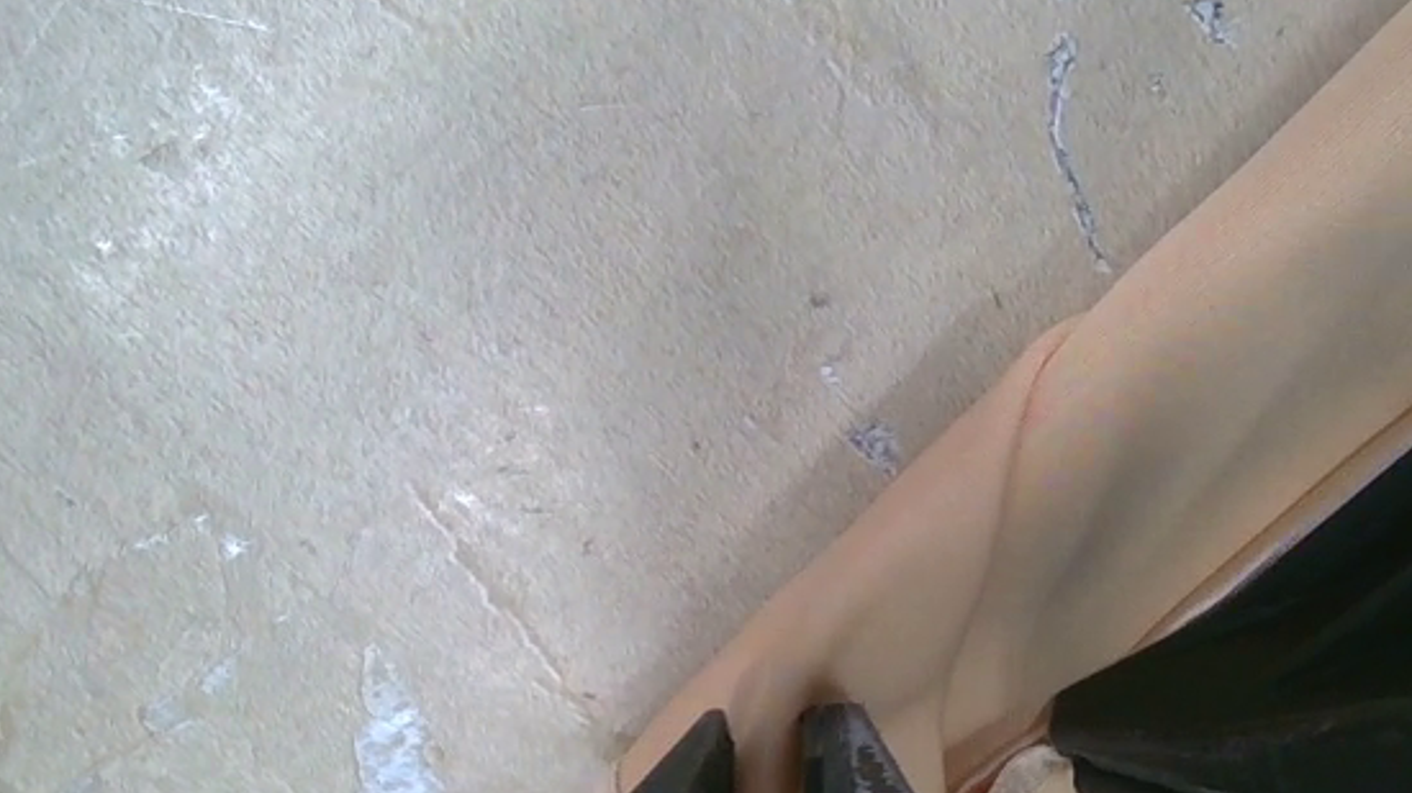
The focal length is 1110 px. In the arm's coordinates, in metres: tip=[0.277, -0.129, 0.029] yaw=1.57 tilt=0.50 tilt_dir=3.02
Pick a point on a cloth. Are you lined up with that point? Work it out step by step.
Cloth: pixel (1397, 263)
Going straight down, the gripper lands at: (782, 662)
Error right in the image: about 0.078 m
Error up in the image: about 0.060 m
Image right, in the arm's axes = (cos(yaw), sin(yaw)) = (cos(1.57), sin(1.57)) = (0.001, 1.000)
Image up, in the arm's axes = (-sin(yaw), cos(yaw)) = (-1.000, 0.001)
Move = error right * image right + error up * image up = 0.078 * (0.001, 1.000) + 0.060 * (-1.000, 0.001) = (-0.060, 0.078) m
Goal = tip + move = (0.277, -0.129) + (-0.060, 0.078) = (0.217, -0.051) m
Length of the move = sqrt((-0.060)^2 + 0.078^2) = 0.098 m
Lined up (within 0.02 m)? 0.098 >= 0.02, so no
